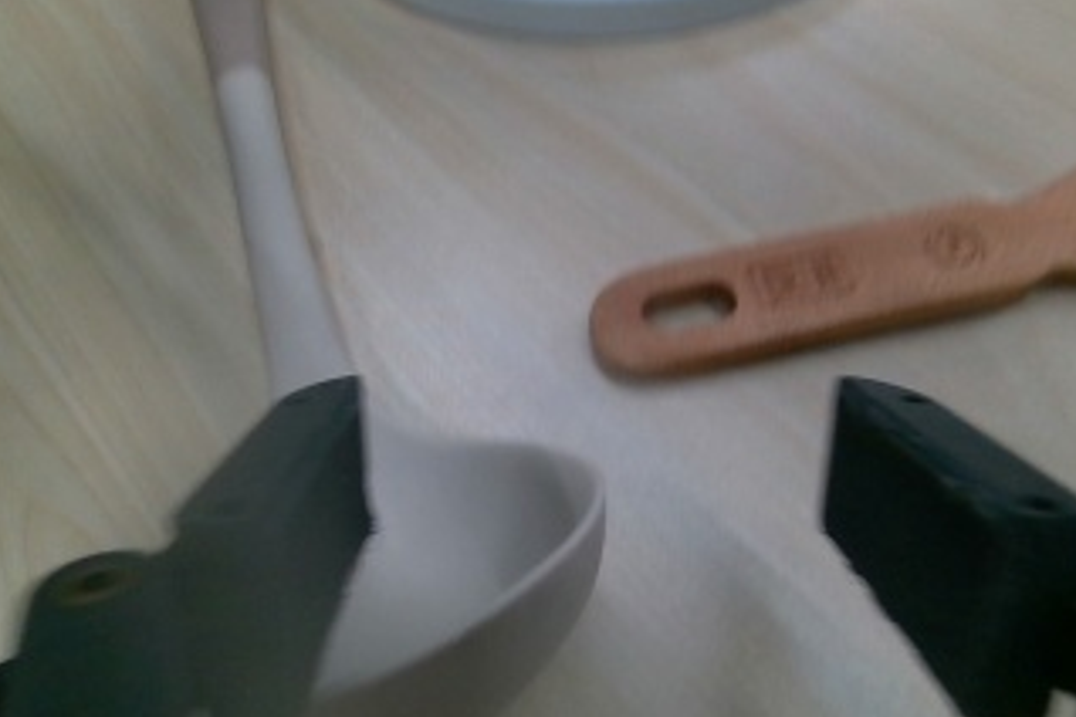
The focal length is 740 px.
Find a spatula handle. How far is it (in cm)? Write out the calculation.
Position in the image: (810, 289)
Edge pixels: (592, 335), (1033, 245)
Span in the image = sqrt((1033 - 592)^2 + (335 - 245)^2) = 450 px
Real span ≈ 9.3 cm
Depth = focal length * real span / span in the image = 740 * 9.3 / 450 = 15.3 cm
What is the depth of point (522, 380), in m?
0.15
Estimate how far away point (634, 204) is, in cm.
17.4
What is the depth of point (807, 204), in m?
0.17
